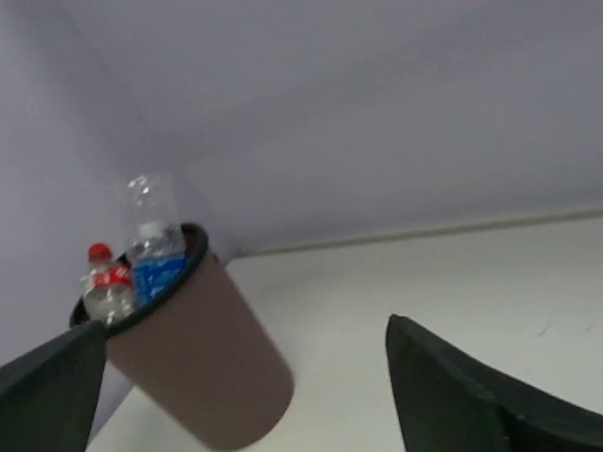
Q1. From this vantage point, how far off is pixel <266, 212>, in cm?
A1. Close to 104.2 cm.

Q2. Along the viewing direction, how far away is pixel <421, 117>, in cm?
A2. Close to 76.6 cm.

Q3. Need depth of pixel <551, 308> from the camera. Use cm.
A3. Around 61.2 cm.

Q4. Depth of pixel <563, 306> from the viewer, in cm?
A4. I'd say 60.7 cm.

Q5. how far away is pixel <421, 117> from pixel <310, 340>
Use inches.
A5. That's roughly 13.7 in.

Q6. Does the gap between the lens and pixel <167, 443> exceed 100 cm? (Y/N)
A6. N

